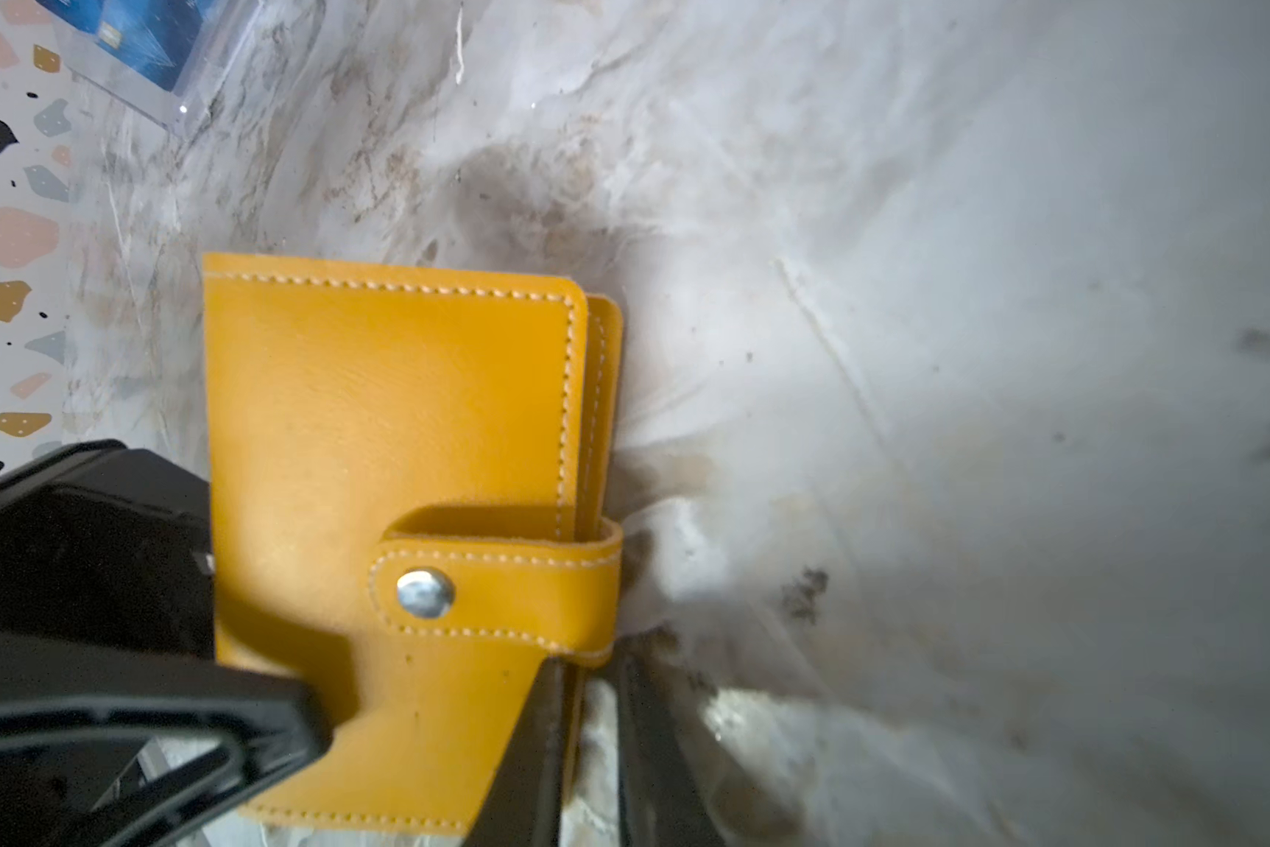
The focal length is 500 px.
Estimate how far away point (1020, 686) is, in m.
0.063
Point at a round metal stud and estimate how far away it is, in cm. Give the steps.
Pixel: (423, 595)
Endpoints: (397, 594), (454, 594)
Size in pixels = 454 - 397 = 57 px
Real size: about 1.0 cm
Distance from the camera = focal length * real size / size in pixels = 500 * 1.0 / 57 = 8.8 cm
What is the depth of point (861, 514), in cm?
7.4
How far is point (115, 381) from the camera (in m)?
0.363
